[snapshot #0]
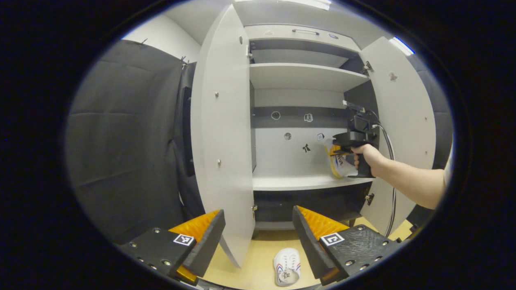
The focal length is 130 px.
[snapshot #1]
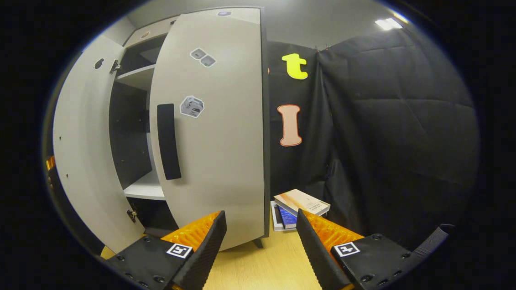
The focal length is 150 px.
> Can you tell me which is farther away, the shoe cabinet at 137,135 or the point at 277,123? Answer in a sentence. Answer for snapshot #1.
The more distant is the point at 277,123.
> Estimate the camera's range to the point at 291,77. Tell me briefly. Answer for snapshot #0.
Approximately 49.3 cm.
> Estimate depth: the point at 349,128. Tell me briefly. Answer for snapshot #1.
Looks like 80.4 cm.
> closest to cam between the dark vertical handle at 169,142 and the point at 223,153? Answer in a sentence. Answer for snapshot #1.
The dark vertical handle at 169,142 is closest.
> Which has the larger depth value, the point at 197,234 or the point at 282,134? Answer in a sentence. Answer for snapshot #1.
It's the point at 282,134.
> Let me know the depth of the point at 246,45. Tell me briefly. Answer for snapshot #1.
Roughly 30.0 cm from the viewpoint.
